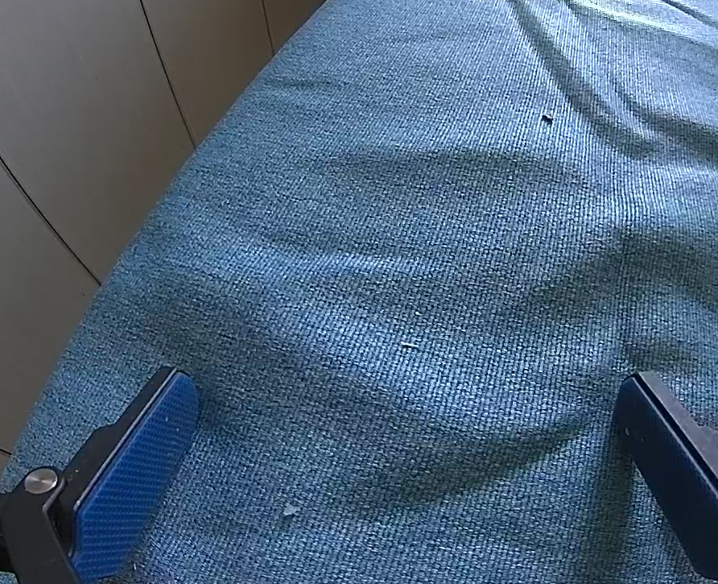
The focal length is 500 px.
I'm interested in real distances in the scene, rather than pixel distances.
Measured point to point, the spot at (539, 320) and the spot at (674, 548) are 70 mm apart.
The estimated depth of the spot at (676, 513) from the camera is 75 mm.
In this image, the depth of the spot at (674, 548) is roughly 89 mm.
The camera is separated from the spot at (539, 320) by 122 mm.
